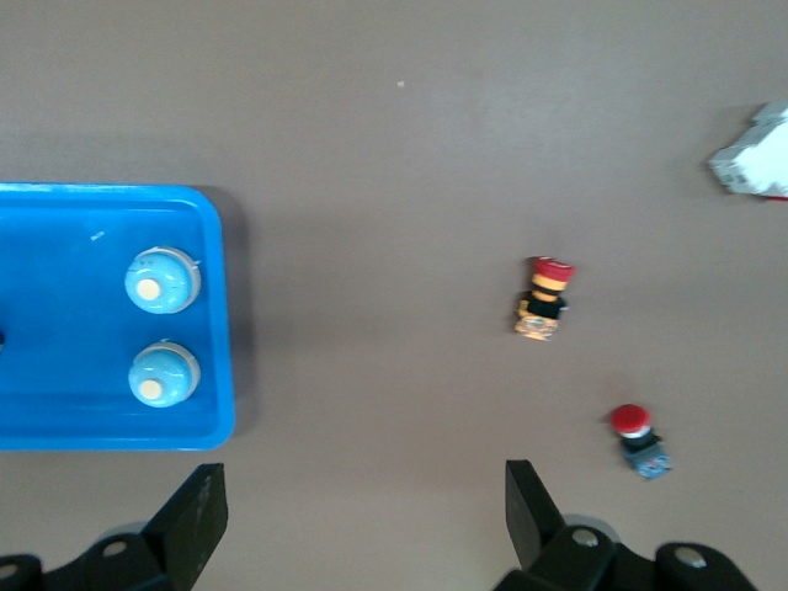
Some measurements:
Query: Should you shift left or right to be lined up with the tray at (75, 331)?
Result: Hmm, left.
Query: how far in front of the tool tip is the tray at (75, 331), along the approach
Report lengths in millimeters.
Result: Approximately 317 mm.
